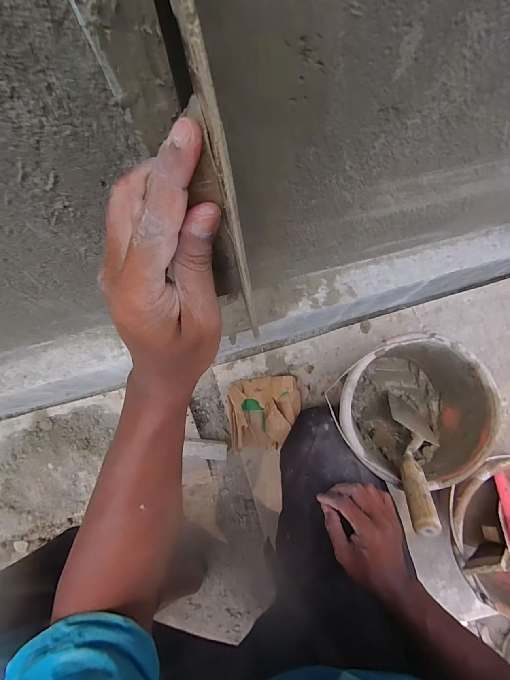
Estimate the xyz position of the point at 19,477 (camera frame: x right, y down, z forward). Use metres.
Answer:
(-0.462, 0.269, 0.638)

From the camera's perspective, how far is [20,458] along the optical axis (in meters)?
0.633

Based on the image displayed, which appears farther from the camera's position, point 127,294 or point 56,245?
point 56,245

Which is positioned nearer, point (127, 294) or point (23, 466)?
point (127, 294)

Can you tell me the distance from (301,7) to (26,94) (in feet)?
0.430

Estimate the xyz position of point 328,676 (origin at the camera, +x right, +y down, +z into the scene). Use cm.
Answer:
(7.3, 33.5, 32.3)

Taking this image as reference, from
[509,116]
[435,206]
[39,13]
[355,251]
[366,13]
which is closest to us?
[39,13]

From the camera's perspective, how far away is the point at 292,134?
0.712 feet

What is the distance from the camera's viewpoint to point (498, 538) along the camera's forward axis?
0.524 m

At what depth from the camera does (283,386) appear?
2.078ft

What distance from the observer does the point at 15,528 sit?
2.151 feet

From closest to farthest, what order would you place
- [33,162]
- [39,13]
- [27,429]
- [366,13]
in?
[39,13] → [366,13] → [33,162] → [27,429]

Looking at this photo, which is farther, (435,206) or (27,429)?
(27,429)

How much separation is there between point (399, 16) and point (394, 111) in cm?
6.4

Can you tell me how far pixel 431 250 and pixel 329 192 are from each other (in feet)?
0.997

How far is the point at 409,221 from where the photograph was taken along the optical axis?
395mm

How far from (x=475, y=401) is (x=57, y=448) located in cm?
76.1

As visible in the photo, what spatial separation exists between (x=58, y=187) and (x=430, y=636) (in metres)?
0.544

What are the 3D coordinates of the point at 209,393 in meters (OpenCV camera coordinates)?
(-0.095, 0.113, 0.685)

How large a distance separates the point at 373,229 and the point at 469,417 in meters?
0.377

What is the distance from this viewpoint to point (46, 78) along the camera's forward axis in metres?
0.146

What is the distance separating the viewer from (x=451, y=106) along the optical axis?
0.227m

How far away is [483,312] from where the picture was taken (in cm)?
65.3
